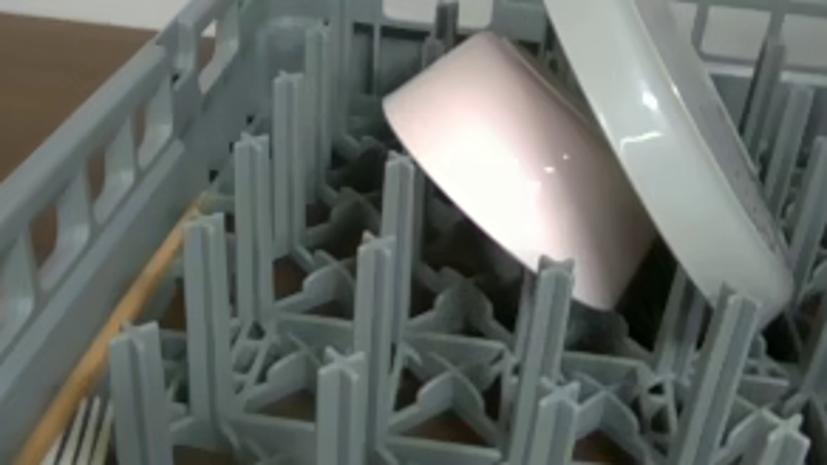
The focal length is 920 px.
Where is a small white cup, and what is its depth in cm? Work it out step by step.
Location: (499, 140)
Endpoints: (431, 68), (633, 271)
Size in pixels = √((633 − 431)² + (271 − 68)²) = 286 px
Actual size ≈ 10.5 cm
Depth = focal length × actual size ÷ size in pixels = 920 × 10.5 ÷ 286 = 33.8 cm
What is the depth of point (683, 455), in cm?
29.2
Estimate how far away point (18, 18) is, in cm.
65.2
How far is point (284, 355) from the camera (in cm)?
34.4
